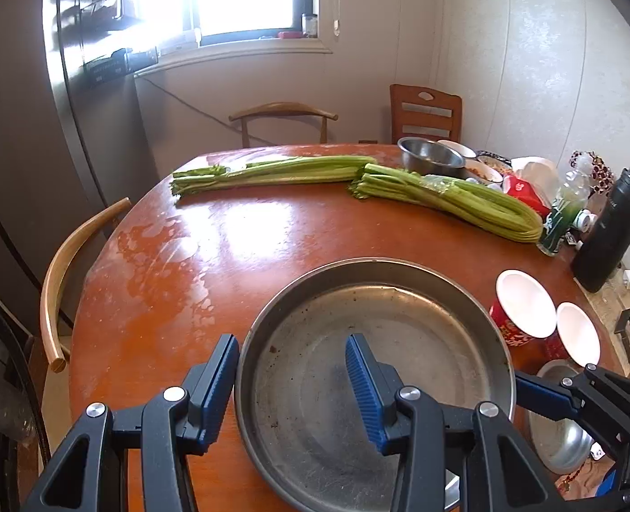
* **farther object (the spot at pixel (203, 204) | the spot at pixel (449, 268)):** the spot at pixel (203, 204)
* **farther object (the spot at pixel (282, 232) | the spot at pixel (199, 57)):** the spot at pixel (199, 57)
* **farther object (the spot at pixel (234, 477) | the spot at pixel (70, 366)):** the spot at pixel (70, 366)
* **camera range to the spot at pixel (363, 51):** 107.8 cm
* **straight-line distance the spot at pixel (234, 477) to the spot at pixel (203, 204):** 44.0 cm
